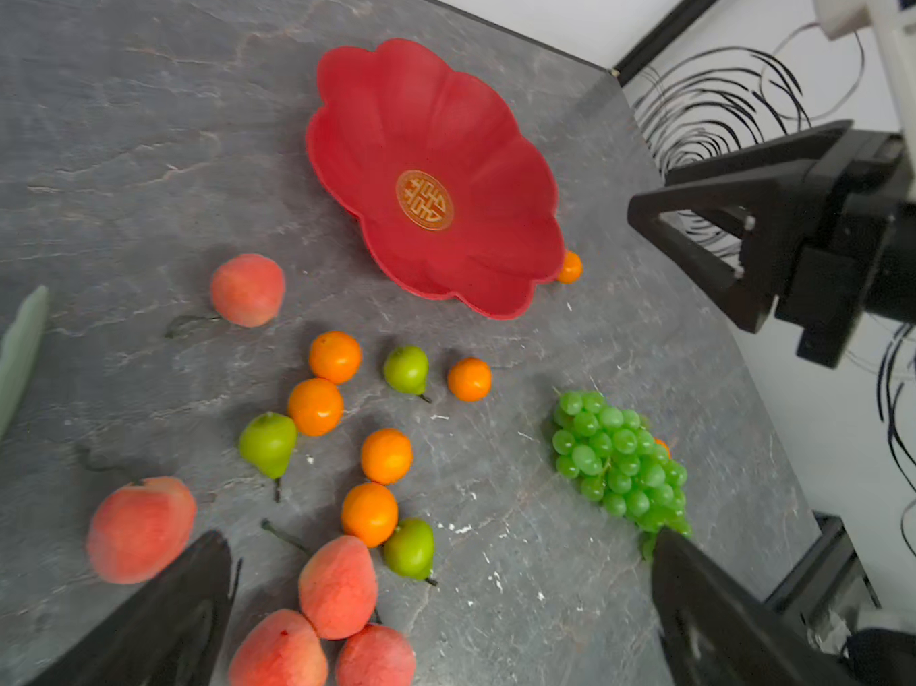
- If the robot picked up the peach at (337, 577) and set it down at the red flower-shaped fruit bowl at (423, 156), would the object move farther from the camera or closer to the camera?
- farther
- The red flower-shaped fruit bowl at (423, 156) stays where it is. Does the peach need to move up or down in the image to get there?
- up
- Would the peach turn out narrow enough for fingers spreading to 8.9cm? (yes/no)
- yes
